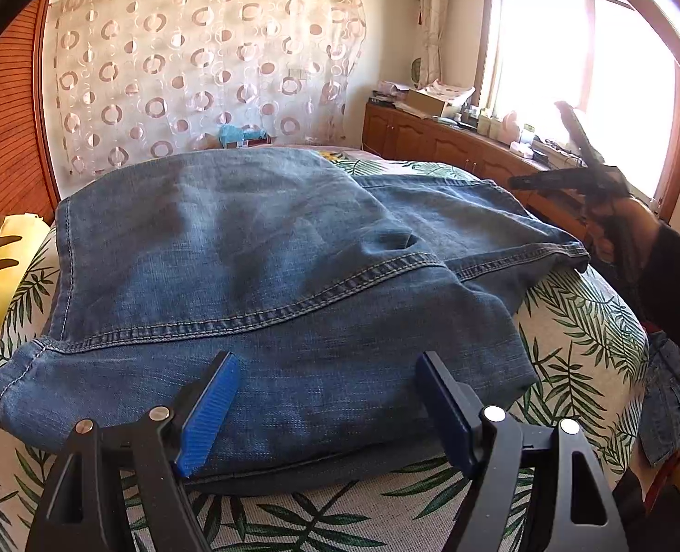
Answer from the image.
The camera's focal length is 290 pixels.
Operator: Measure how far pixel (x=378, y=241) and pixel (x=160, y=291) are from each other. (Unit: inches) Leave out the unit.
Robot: 5.2
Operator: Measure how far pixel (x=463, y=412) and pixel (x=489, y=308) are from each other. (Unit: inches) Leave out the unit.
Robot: 3.4
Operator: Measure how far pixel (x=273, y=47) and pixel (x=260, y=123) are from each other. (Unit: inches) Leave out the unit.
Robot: 23.7
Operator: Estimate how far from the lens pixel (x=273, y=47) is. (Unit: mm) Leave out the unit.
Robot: 1489
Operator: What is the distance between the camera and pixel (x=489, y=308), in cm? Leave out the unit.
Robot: 14.3
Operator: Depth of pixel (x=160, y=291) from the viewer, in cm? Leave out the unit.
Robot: 13.7
